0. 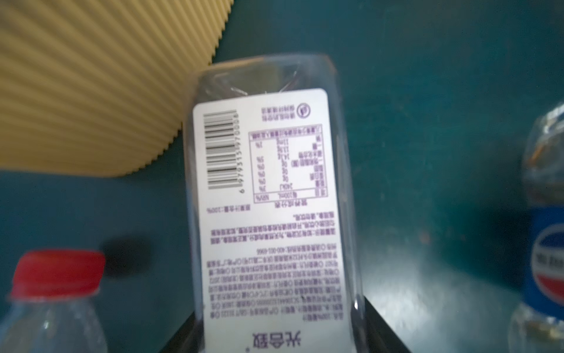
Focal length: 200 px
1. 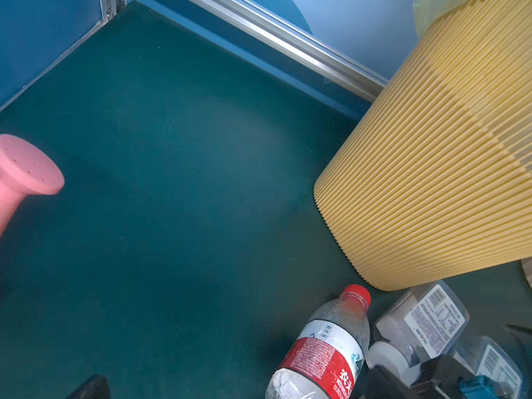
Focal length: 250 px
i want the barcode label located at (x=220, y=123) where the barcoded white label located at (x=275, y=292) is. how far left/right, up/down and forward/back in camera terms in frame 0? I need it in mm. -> Right 19 mm, then down 54 mm, then back 3 mm.
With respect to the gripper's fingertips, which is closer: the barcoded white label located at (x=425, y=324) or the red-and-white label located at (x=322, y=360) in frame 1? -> The red-and-white label.
